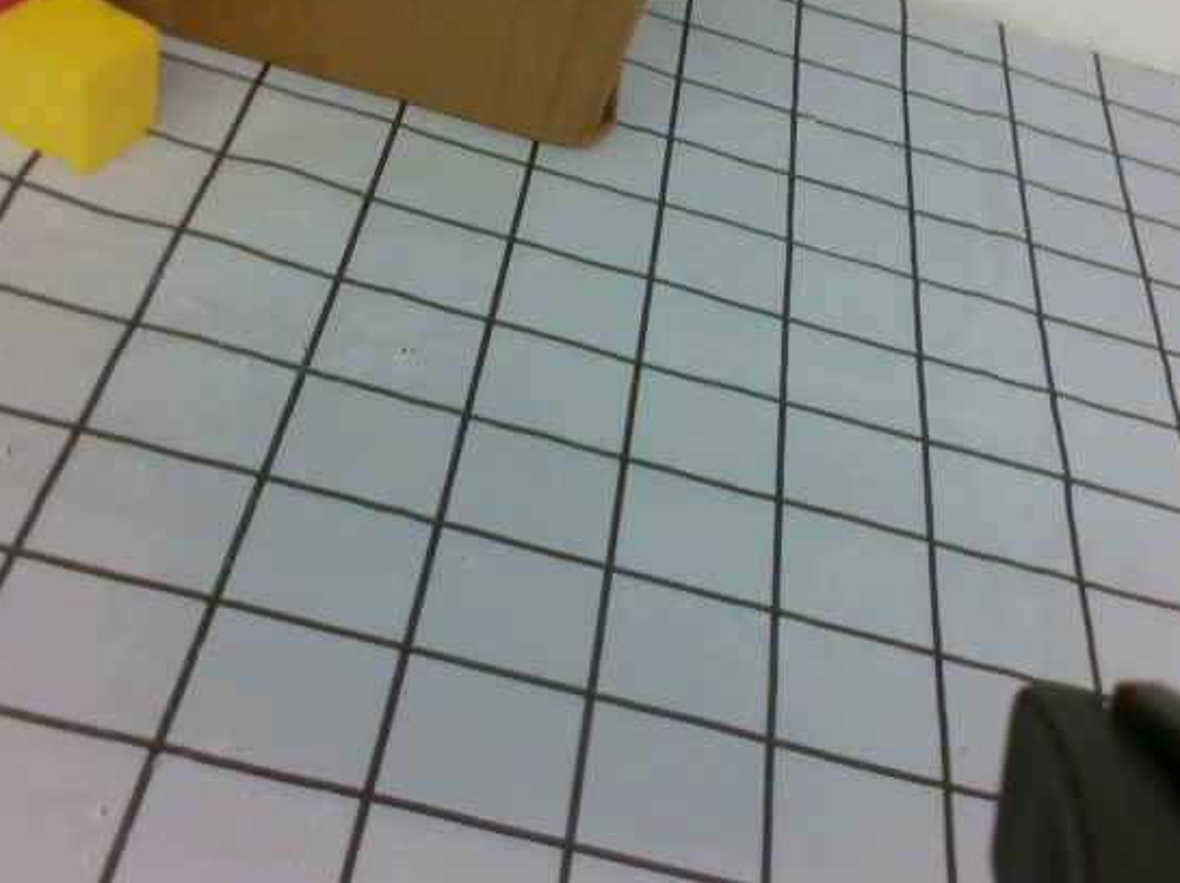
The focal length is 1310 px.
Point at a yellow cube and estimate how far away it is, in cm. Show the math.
Pixel: (70, 59)
Edge pixels: (34, 145), (105, 3)
Size in pixels = √((105 - 34)² + (145 - 3)²) = 159 px
Real size ≈ 4.6 cm
Distance = focal length × real size / size in pixels = 1310 × 4.6 / 159 = 37.9 cm
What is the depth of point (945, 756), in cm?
34.6
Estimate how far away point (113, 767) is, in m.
0.287
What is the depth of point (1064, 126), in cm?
55.4
